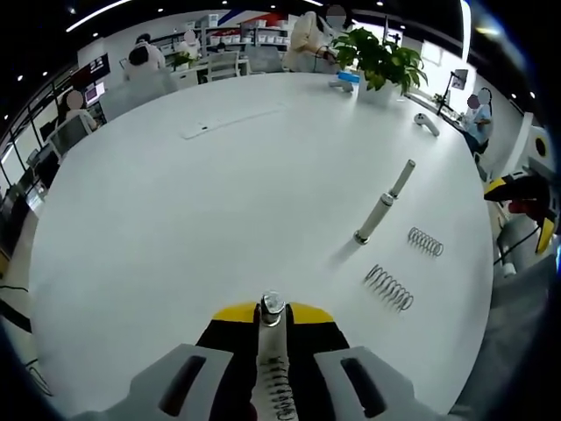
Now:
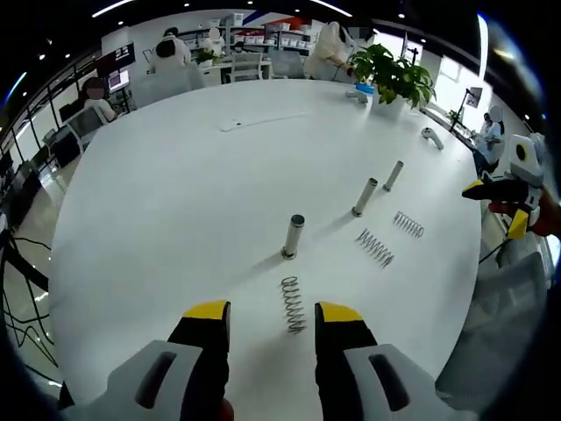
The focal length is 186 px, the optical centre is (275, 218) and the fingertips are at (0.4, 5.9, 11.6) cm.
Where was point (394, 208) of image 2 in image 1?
[405, 223]
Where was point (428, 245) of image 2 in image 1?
[447, 264]
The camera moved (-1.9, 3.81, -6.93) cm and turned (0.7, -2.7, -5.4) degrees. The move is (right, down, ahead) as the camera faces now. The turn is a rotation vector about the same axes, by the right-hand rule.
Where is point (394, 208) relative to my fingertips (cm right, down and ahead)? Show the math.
In image 1: (405, 223)
Lens distortion: too large to triangulate
Estimated depth ≈ 25.2 cm
Right of the camera ≈ 18.9 cm
Down from the camera ≈ -1.7 cm
From the fingertips = (right, down, depth) - fingertips = (18.9, -1.7, 25.2) - (0.4, 5.9, 11.6) = (18.5, -7.6, 13.6) cm
Would the fingertips close on that exact spot? no
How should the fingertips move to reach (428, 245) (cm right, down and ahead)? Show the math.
In image 1: (447, 264)
Lens distortion: too large to triangulate
Estimated depth ≈ 21.0 cm
Right of the camera ≈ 23.3 cm
Down from the camera ≈ 4.0 cm
From the fingertips = (right, down, depth) - fingertips = (23.3, 4.0, 21.0) - (0.4, 5.9, 11.6) = (22.9, -1.9, 9.4) cm
Would the fingertips close on that exact spot? no
